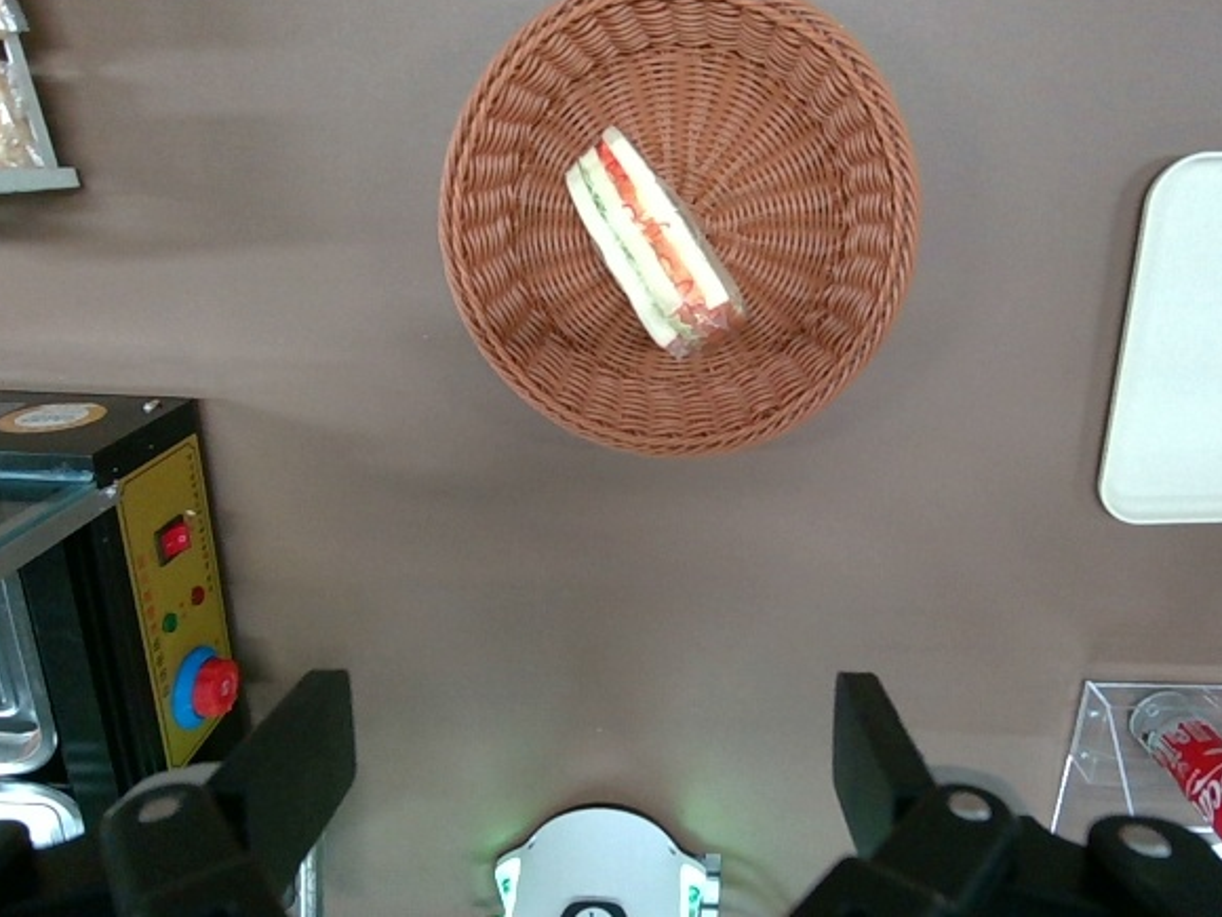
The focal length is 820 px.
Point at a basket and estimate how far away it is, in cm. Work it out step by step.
Location: (835, 304)
Edges: (439, 210), (917, 210)
Span in pixels = 917 - 439 = 478 px
True span ~ 29.0 cm
Depth = focal length * true span / span in pixels = 820 * 29.0 / 478 = 49.7 cm
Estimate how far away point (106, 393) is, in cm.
59.4
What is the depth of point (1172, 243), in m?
0.551
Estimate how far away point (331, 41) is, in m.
0.517
